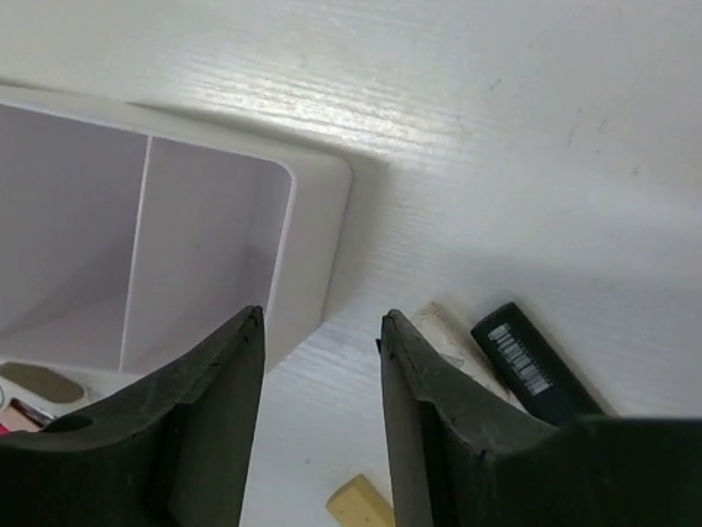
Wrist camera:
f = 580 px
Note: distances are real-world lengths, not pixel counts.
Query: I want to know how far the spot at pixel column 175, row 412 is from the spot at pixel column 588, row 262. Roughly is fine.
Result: around 206 mm
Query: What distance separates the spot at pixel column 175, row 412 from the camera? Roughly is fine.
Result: around 81 mm
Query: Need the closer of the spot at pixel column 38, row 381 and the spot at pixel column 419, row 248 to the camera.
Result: the spot at pixel column 419, row 248
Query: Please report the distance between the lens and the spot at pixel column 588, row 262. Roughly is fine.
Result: around 243 mm
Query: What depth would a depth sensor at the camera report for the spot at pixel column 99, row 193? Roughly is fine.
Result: around 238 mm
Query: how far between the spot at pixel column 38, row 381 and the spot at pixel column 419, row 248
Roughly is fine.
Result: around 242 mm
